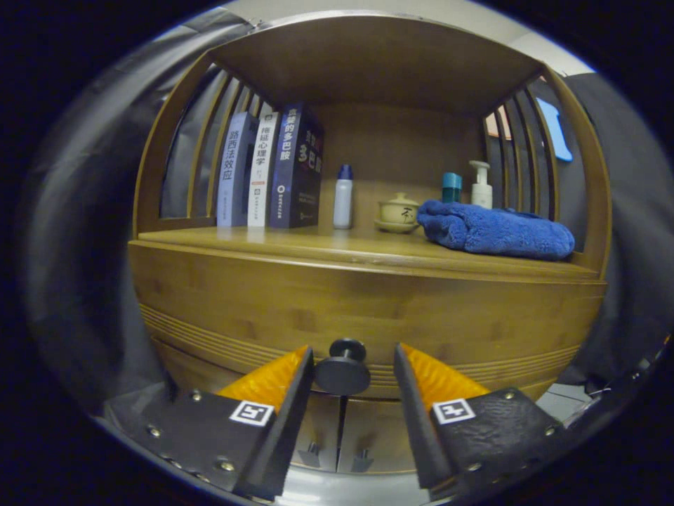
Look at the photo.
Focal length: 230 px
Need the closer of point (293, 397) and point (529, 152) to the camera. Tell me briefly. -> Point (293, 397) sits closer.
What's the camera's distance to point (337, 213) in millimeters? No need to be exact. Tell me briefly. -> 444 mm or so.
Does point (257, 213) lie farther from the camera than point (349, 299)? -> Yes
